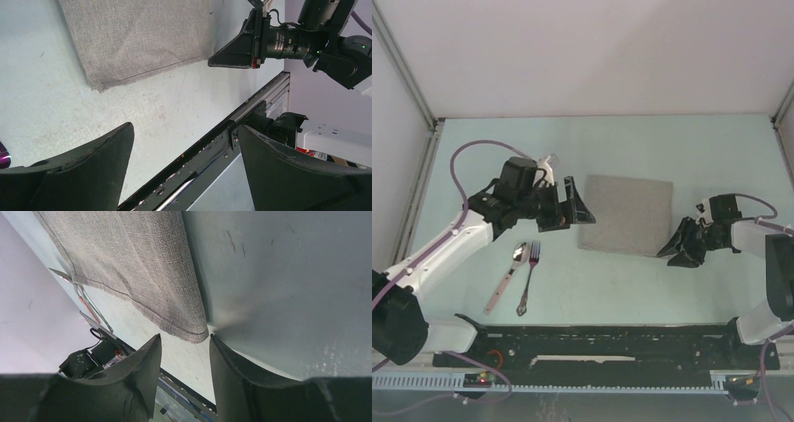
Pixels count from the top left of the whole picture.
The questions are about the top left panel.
the ribbed black barrel near (287, 41) offset from the gripper tips along pointing direction = 8 inches
fingertip distance (the tiny green light near (363, 46)) = 13 inches
the ribbed black barrel near (287, 41) offset left or right of the gripper = right 7 inches
